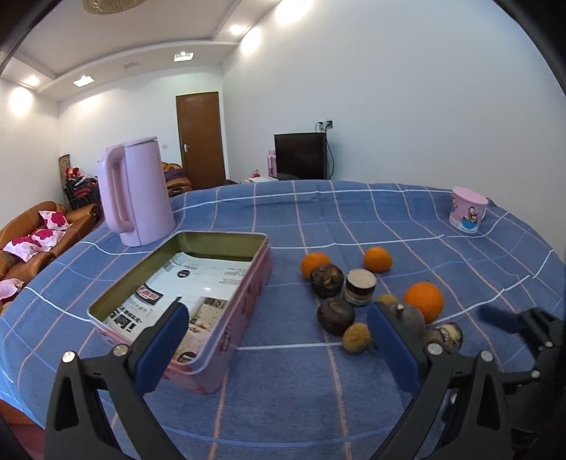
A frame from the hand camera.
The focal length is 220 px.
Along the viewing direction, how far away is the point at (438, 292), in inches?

Around 6.9 inches

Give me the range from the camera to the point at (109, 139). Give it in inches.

Around 110.5 inches

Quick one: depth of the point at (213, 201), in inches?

Around 19.0 inches

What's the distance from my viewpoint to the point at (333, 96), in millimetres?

Around 1431 millimetres

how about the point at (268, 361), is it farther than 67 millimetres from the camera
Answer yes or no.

Yes

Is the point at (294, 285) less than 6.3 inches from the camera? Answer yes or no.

No

